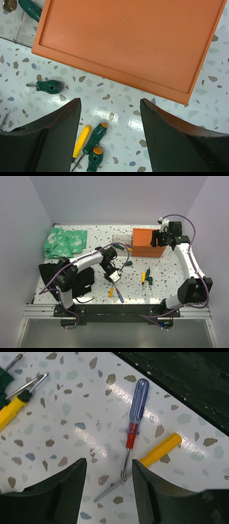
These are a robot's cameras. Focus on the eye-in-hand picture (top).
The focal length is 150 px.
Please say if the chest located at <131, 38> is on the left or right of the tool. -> right
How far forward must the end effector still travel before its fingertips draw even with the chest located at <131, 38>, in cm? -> 9.3
